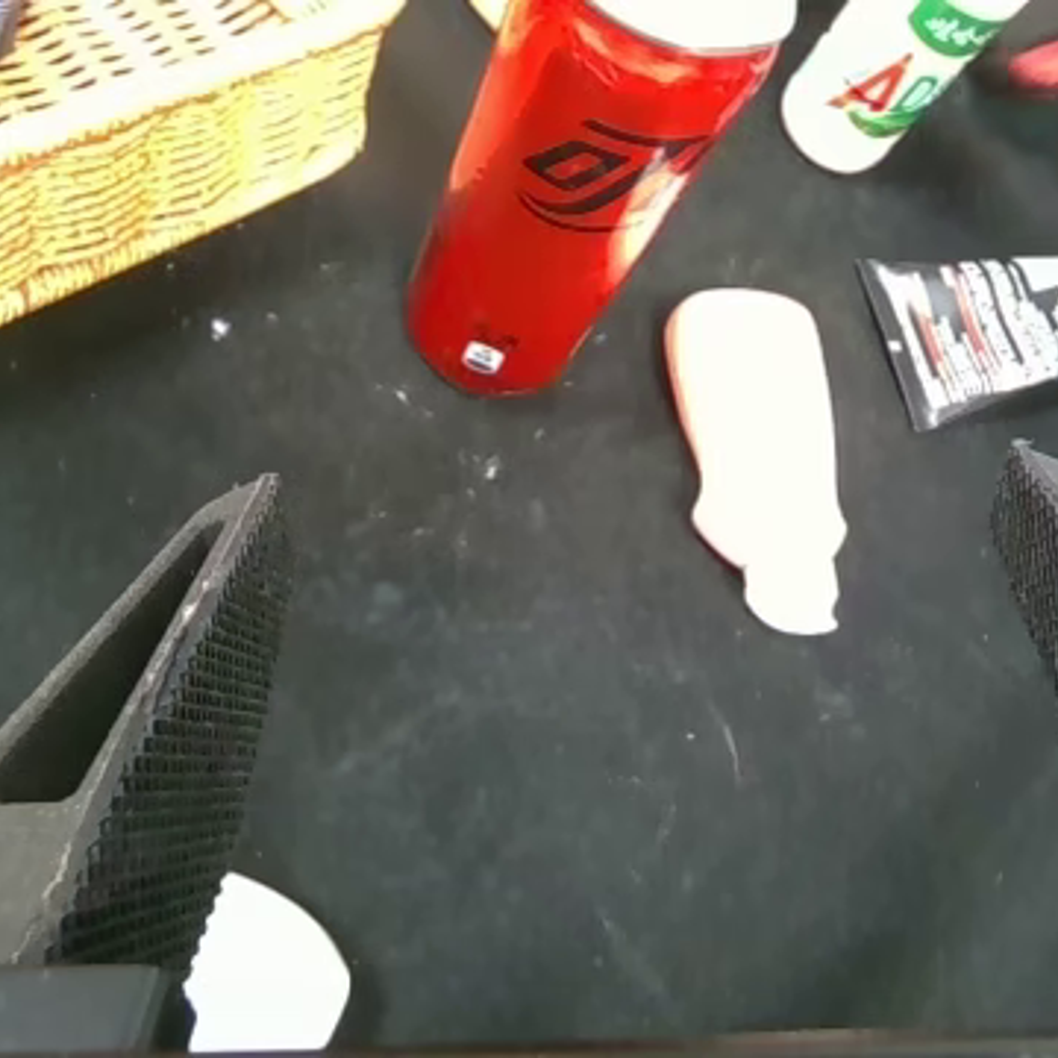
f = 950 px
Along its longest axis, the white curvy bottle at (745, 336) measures 0.116m.
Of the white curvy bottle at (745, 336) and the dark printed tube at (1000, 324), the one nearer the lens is the white curvy bottle.
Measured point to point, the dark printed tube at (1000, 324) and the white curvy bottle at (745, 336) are 0.128m apart.
